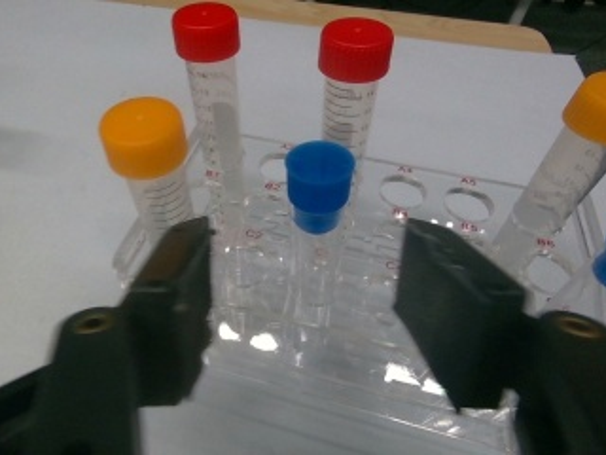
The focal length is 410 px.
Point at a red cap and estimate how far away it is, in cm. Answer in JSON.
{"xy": [355, 36], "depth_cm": 11.4}
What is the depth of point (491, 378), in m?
0.071
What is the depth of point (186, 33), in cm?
12.3
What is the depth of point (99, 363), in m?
0.057
